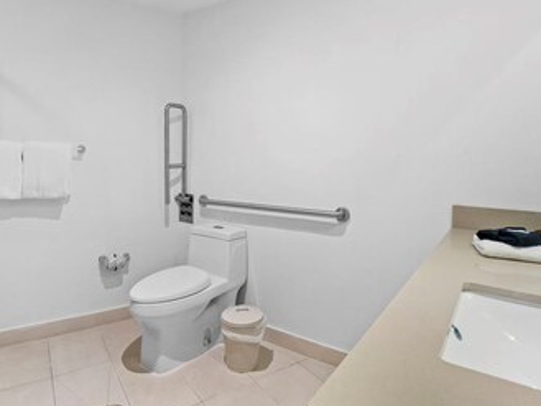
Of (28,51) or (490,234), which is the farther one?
(28,51)

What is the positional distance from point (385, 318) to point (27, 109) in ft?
7.27

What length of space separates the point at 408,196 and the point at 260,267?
0.99 metres

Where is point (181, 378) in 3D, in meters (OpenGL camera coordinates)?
(-0.43, -0.83, -1.94)

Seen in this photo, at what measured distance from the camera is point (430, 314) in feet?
2.71

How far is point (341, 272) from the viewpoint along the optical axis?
2.04m

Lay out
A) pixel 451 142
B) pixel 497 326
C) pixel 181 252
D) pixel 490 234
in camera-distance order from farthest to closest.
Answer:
pixel 181 252
pixel 451 142
pixel 490 234
pixel 497 326

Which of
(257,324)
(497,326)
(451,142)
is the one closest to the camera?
(497,326)

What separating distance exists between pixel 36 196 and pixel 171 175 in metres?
0.86

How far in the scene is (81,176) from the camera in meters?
2.33

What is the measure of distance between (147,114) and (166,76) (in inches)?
12.2

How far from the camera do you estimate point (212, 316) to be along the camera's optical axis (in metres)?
2.23

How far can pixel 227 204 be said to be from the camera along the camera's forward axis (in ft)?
7.90

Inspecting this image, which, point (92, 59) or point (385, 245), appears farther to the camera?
point (92, 59)

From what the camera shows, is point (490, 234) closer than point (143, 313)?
Yes

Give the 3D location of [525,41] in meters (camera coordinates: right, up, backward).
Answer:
(1.00, 0.64, -1.46)

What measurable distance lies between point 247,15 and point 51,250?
1852mm

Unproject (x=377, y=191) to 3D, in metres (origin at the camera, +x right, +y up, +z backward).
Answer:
(0.52, 0.07, -1.87)

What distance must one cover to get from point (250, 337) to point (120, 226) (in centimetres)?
116

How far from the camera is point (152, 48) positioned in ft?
8.16

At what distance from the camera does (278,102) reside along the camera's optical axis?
216cm

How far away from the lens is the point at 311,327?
7.16 feet

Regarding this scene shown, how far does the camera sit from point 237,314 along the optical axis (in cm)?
205
